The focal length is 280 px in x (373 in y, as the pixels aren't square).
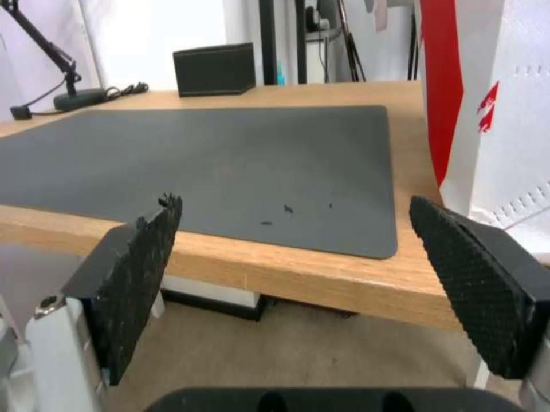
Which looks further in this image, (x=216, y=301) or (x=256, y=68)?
(x=216, y=301)

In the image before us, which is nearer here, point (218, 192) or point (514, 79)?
point (514, 79)

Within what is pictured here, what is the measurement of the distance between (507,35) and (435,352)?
43.62 inches

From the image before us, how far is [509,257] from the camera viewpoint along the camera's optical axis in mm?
84

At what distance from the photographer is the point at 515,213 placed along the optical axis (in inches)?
7.91

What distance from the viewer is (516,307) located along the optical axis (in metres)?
0.073

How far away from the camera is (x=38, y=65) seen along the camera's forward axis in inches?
41.95

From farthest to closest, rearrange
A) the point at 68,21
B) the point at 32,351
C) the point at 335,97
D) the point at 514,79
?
the point at 68,21 > the point at 335,97 > the point at 514,79 > the point at 32,351

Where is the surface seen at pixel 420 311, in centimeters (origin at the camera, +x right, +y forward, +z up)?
(11.2, 21.6, -6.1)

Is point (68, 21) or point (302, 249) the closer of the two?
point (302, 249)

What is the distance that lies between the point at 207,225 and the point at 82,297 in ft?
0.721

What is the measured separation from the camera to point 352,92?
26.98 inches

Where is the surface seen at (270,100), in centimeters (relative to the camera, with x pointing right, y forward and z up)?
(-1.5, 68.9, 19.5)

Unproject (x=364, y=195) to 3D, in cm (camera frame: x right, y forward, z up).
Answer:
(9.7, 30.8, 0.9)

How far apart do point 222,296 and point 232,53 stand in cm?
82.3

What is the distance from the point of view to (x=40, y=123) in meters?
0.725

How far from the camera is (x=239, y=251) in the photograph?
0.259m

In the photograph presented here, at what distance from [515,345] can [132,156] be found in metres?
0.502

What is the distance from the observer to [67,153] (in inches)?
20.04

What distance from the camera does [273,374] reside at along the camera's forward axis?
3.448 feet

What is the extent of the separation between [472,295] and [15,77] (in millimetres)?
1544

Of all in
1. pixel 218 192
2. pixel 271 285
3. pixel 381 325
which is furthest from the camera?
pixel 381 325

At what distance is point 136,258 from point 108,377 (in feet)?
0.087
